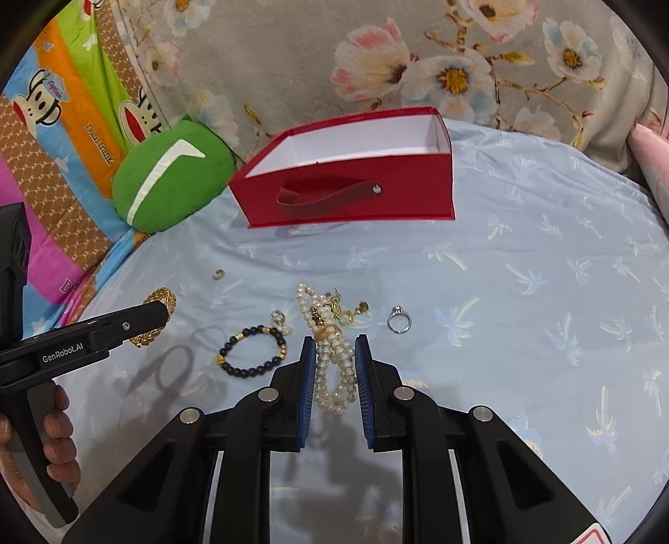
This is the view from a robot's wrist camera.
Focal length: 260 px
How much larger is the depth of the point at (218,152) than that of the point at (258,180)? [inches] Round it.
10
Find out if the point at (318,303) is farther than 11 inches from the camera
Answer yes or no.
no
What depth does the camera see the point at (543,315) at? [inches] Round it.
7
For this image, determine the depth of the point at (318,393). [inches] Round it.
5
